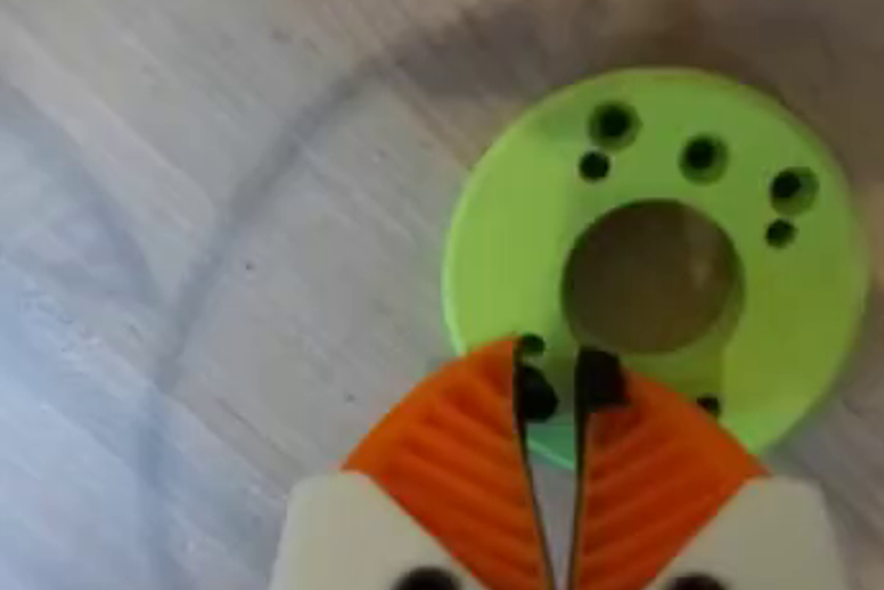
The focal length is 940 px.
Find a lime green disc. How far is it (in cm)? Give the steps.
Location: (649, 134)
Opposite edges: (461, 196), (867, 295)
Size in pixels = √((867 - 461)² + (295 - 196)²) = 418 px
Physical size ≈ 9.4 cm
Distance from the camera = focal length × physical size / size in pixels = 940 × 9.4 / 418 = 21.1 cm
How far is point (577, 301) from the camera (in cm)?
22.1
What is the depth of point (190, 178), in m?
0.22
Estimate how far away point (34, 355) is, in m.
0.23
